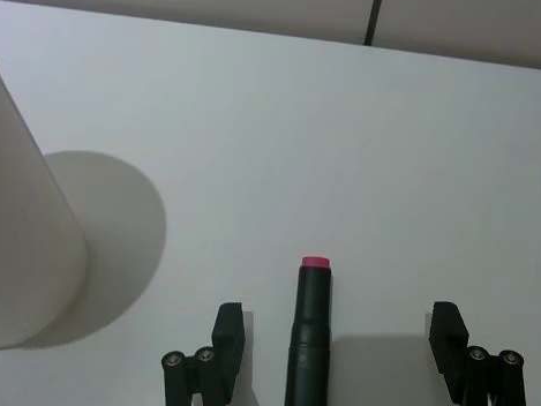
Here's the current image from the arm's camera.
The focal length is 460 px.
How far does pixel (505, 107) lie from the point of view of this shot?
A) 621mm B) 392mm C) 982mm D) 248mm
D) 248mm
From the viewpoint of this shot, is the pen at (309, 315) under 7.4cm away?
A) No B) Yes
A) No
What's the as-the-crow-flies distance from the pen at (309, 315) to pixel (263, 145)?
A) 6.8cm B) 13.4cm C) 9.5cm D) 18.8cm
C) 9.5cm
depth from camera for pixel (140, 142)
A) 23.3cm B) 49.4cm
A) 23.3cm
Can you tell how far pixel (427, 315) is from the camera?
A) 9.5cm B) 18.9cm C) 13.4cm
B) 18.9cm
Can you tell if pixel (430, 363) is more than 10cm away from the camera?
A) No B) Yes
B) Yes
